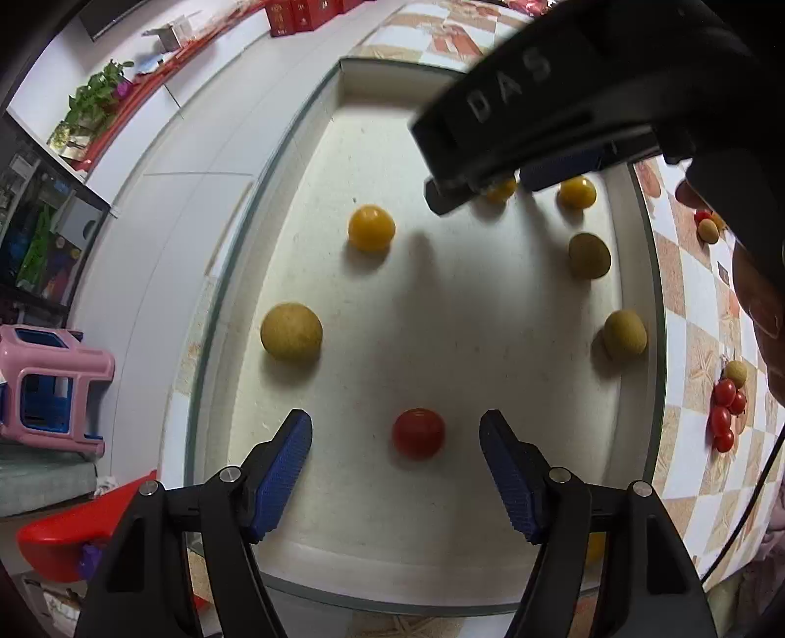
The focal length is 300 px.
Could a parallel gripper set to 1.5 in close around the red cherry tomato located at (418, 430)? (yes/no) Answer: yes
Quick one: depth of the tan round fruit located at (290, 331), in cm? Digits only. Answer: 11.2
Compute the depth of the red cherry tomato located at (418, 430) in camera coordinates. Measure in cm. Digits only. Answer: 11.9
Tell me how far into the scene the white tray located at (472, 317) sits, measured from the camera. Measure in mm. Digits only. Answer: 139
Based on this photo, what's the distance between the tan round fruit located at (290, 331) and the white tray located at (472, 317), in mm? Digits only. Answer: 82
